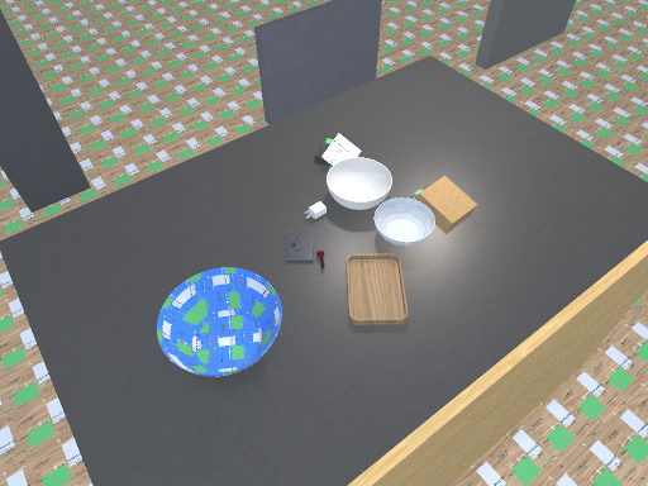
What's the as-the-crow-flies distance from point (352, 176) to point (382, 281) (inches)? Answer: roughly 13.4 in
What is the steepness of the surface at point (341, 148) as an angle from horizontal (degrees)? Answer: roughly 30 degrees
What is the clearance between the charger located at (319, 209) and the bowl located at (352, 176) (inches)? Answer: roughly 1.1 in
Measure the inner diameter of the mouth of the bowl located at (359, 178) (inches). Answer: roughly 6.4 in
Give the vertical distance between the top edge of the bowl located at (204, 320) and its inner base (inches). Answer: roughly 3.8 in
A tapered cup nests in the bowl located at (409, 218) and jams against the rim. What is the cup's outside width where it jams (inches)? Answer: roughly 5.6 in
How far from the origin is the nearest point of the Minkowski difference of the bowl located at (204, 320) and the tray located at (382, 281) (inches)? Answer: roughly 6.2 in
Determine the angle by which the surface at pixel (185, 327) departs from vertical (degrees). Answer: roughly 33 degrees
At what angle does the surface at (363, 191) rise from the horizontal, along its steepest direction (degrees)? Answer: roughly 1 degree
